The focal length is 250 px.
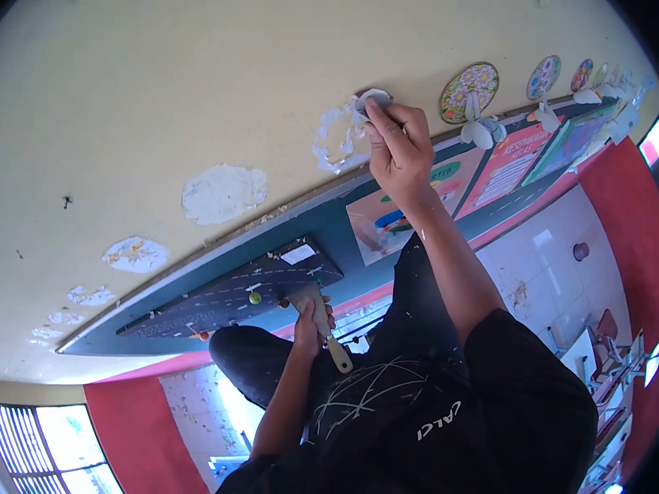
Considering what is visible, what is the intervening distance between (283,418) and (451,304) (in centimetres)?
35.1

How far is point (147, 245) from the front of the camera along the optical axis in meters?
0.280

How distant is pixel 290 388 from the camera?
1.411ft

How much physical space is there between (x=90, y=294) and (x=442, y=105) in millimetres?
641

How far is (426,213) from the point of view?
29.8 centimetres

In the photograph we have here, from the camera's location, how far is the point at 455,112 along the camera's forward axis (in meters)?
0.286

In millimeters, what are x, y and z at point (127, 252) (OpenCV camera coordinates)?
(-280, 6, 270)

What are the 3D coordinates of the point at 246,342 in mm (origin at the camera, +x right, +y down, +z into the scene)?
(-215, 251, 607)

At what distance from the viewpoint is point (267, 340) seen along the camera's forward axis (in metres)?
0.642

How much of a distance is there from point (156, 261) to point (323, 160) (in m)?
0.291

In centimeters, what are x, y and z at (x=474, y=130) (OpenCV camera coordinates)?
(20.2, -16.0, 27.9)

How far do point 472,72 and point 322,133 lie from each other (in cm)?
20.9

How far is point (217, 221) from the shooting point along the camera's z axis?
316 mm

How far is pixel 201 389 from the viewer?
2487 mm

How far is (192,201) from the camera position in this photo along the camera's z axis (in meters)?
0.260

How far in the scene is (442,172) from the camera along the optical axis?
1.372 feet
